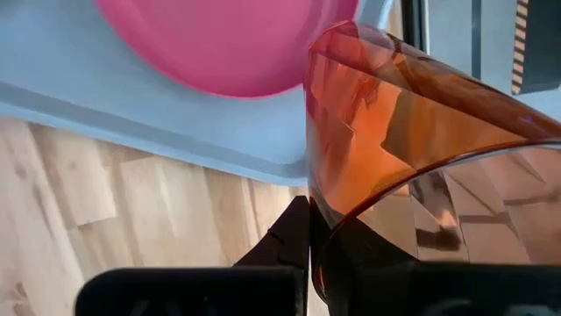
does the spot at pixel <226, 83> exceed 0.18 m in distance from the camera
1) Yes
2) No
1
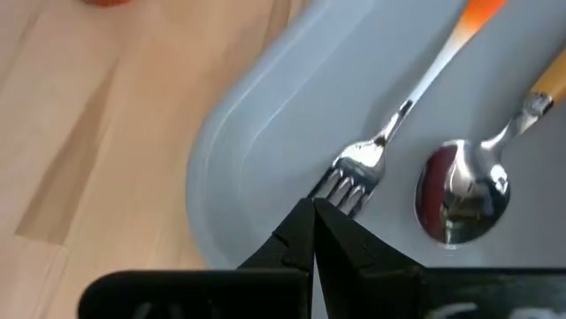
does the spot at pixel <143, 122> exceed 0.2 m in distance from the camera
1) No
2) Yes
1
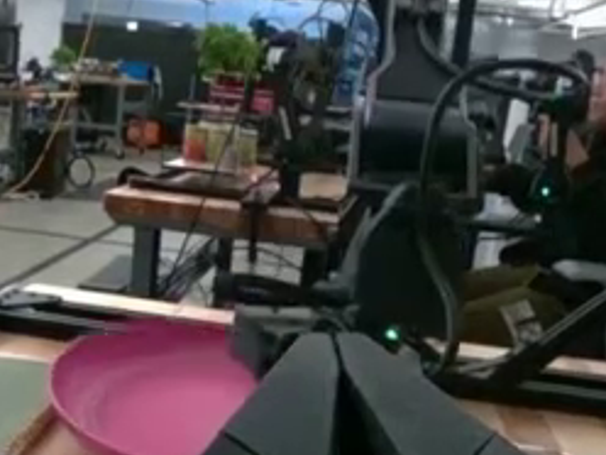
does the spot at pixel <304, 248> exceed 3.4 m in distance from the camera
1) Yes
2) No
2
